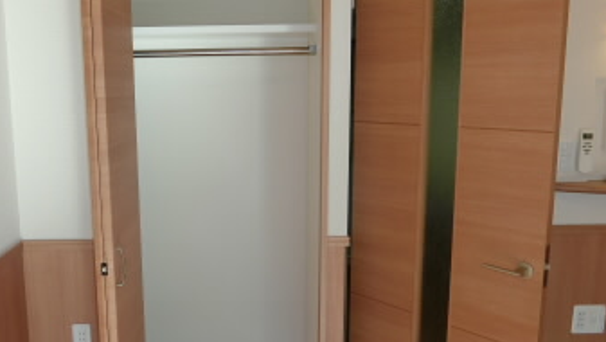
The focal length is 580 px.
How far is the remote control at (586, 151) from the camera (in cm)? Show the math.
Opposite edges: (586, 128), (583, 173)
Real size parallel to the image plane ≈ 16.3 cm
Size in pixels = √((586 − 583)² + (173 − 128)²) = 45 px
Depth = focal length × real size ÷ size in pixels = 580 × 16.3 ÷ 45 = 210.1 cm
